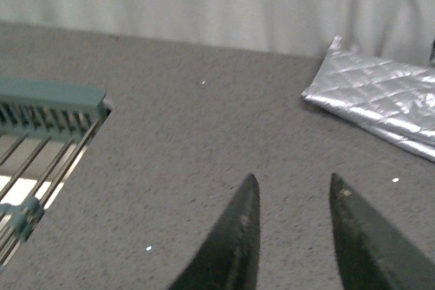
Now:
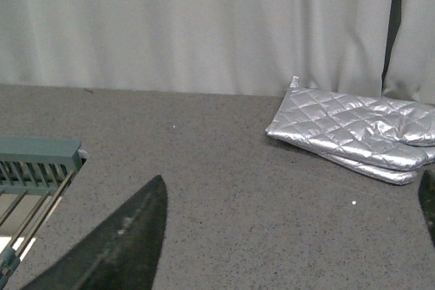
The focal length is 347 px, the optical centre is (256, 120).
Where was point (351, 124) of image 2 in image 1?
[397, 94]
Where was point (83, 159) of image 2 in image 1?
[108, 110]
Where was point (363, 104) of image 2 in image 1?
[411, 73]
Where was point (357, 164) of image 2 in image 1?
[401, 139]
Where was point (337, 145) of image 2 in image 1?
[382, 116]
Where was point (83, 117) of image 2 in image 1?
[108, 64]
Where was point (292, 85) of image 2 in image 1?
[333, 46]
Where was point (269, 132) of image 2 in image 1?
[307, 97]
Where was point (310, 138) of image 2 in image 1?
[352, 107]
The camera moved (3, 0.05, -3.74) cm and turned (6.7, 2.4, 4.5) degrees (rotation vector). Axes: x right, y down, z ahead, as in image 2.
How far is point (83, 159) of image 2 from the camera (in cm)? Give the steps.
In image 1: (108, 110)
Lens distortion: small
With the camera's turn undone = (108, 110) rotated by (-6.7, -2.4, -4.5) degrees = (91, 163)
Shift in x = 91 - 83 = 8 px, too small to triangulate
Estimated depth: about 51.1 cm
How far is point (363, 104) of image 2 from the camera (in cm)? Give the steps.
In image 1: (411, 73)
Lens distortion: small
With the camera's turn undone = (411, 73) rotated by (-6.7, -2.4, -4.5) degrees = (390, 103)
Shift in x = 390 - 363 = 27 px
Pixels from centre = 390 - 256 = 134 px
Depth = (focal length * move right - pixels from centre * move ahead) / shift = (347 * 3 - 134 * (-3.74)) / 27 = (1041 - (-501.16)) / 27 = 1542.16 / 27 = 57.1 cm
